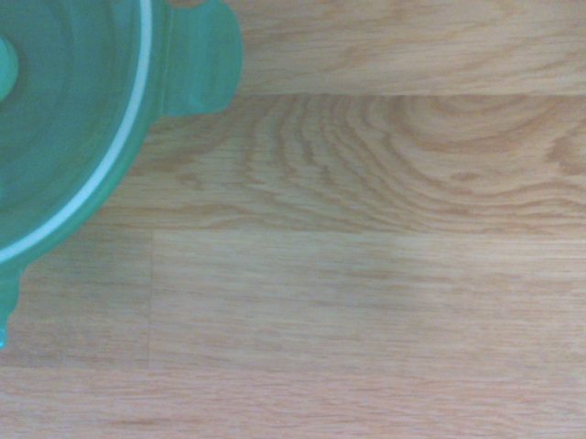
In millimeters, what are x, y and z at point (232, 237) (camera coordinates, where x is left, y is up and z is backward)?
(23, -9, -208)

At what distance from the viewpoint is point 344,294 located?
0.205 metres

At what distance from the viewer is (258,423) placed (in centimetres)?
20.5

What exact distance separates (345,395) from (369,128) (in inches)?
3.88

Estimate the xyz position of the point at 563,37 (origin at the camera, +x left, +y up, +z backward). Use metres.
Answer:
(-0.098, 0.065, -0.204)

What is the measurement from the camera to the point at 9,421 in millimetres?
208

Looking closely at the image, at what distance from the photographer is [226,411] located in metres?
0.206

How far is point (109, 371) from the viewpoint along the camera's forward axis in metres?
0.208

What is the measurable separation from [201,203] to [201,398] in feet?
0.237

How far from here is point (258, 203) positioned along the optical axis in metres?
0.208

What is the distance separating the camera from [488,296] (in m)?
0.202

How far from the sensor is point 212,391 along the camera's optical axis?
206 millimetres

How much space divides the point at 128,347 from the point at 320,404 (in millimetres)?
74

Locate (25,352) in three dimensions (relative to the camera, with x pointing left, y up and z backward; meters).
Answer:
(0.101, -0.052, -0.209)

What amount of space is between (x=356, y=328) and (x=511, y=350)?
0.182 feet

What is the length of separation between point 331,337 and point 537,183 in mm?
93

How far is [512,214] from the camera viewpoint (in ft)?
0.664

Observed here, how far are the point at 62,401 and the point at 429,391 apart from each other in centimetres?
13.5
